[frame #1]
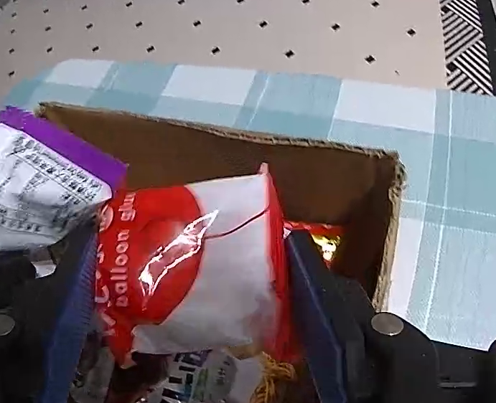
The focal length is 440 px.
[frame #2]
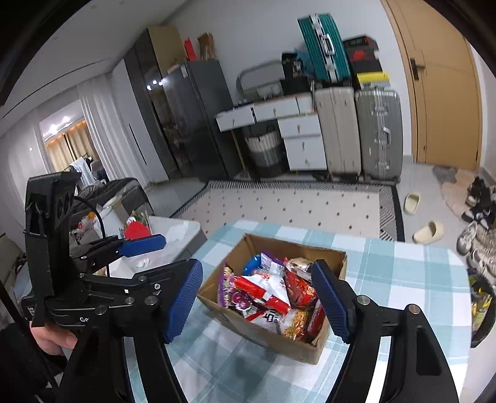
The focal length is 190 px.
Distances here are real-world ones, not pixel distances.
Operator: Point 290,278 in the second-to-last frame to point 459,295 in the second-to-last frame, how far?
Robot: Approximately 0.169 metres.
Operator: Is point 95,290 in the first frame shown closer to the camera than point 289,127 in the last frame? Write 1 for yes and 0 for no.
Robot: 1
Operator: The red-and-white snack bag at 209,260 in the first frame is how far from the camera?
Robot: Approximately 0.104 metres.
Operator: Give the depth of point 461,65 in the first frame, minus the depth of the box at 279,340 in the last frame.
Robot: 0.717 metres.
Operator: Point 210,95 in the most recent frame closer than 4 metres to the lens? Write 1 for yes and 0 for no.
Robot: 1
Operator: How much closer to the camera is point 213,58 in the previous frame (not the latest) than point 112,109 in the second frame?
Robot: 1.194 metres.
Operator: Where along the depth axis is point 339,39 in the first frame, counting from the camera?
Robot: Approximately 1.019 metres.
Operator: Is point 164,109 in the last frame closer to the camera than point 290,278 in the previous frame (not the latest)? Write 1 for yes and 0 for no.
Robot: 0
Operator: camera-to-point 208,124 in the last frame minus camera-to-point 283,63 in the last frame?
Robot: Approximately 0.612 metres.
